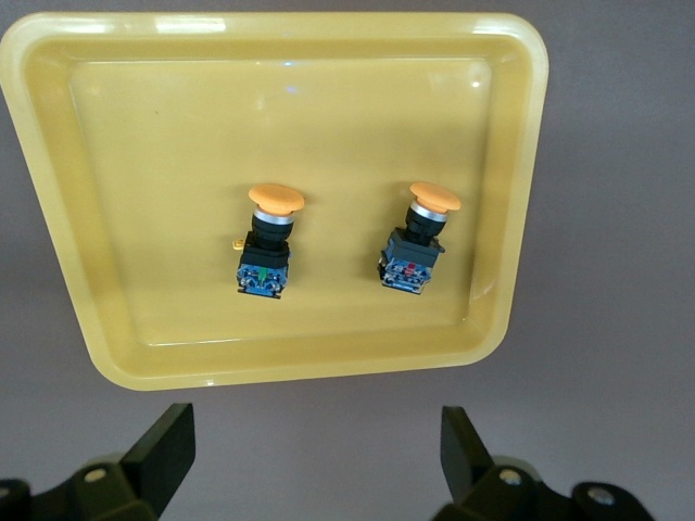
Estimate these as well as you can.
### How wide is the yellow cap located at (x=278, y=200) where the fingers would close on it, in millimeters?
37 millimeters

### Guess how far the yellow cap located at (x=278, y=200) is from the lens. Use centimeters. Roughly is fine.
29 centimeters

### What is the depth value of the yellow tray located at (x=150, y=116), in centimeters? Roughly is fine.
28 centimeters

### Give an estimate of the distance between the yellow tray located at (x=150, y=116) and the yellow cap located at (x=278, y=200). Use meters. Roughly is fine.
0.10 meters

